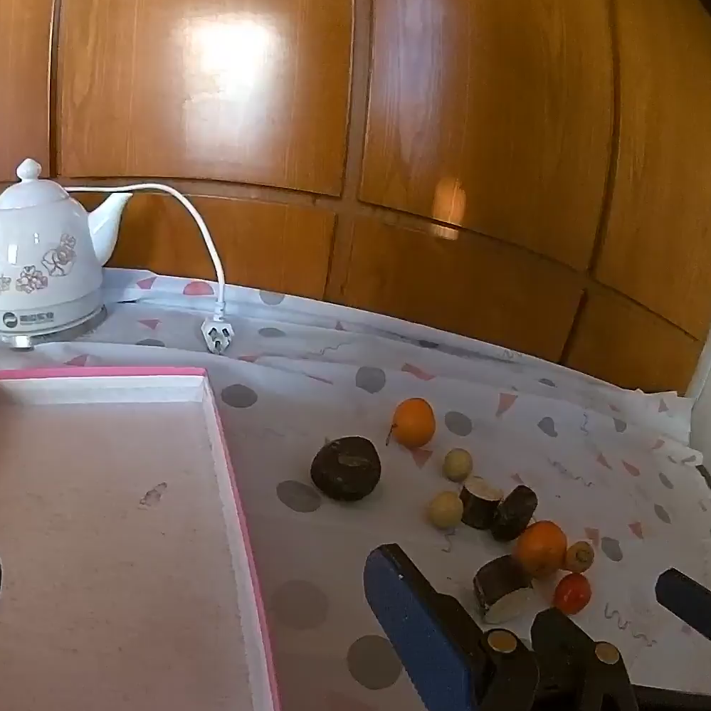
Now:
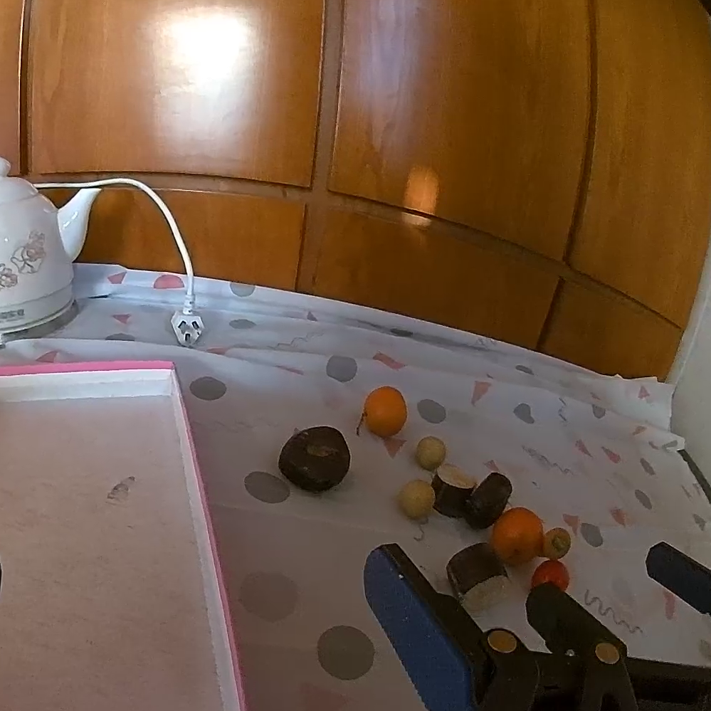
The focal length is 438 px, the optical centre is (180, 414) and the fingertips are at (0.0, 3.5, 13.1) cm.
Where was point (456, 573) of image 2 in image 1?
[483, 585]
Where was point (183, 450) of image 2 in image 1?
[216, 458]
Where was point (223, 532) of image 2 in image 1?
[257, 540]
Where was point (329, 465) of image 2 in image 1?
[360, 476]
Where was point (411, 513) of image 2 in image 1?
[439, 524]
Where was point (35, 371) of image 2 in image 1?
[64, 375]
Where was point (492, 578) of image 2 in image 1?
[518, 590]
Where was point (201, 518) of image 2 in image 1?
[235, 525]
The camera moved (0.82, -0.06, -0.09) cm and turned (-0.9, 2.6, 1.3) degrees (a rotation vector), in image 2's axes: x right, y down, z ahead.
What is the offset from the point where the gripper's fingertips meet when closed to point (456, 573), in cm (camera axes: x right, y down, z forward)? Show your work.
Match in image 1: (483, 585)
Lens distortion: too large to triangulate
Depth ~ 20.2 cm
Right of the camera ~ 15.8 cm
Down from the camera ~ 9.1 cm
Offset = (right, down, depth) - fingertips = (15.8, 9.1, 20.2) - (0.0, 3.5, 13.1) = (15.8, 5.6, 7.1) cm
Between the fingers? no
